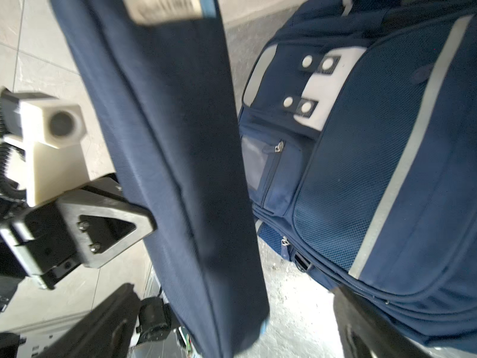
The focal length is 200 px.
- Determine how far the end effector tips are from the navy backpack at (387, 115). Use m. Roughly is fine.
= 0.21
- How far do the fingertips need to slide left or right to match up with the white reflective strip at (460, 25), in m? Roughly is fine. Use signs: + is right.
= 0.19
- In the image, to point at the white reflective strip at (460, 25), up or down for the end effector?
= up
